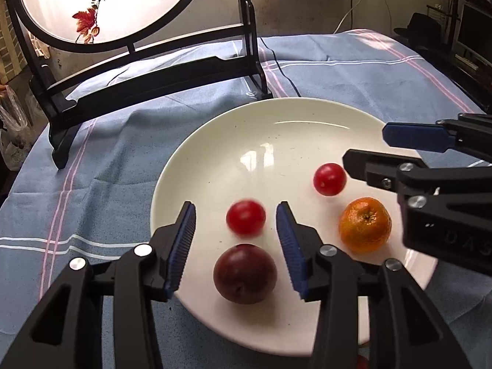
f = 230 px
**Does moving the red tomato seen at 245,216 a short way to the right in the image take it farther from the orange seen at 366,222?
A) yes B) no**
B

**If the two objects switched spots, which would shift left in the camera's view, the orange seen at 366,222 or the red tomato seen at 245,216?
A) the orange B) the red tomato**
A

